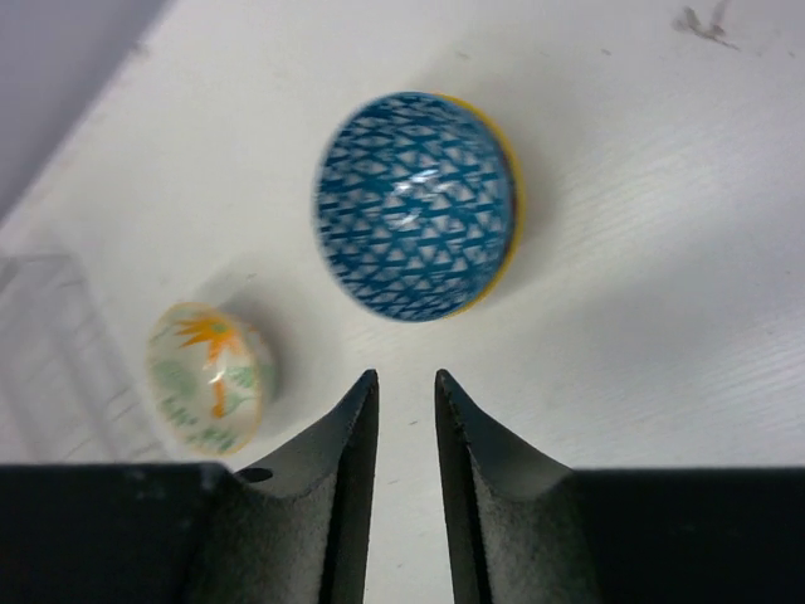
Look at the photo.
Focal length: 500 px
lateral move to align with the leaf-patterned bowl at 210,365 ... left 0.173 metres
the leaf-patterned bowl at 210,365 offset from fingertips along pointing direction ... 0.153 metres
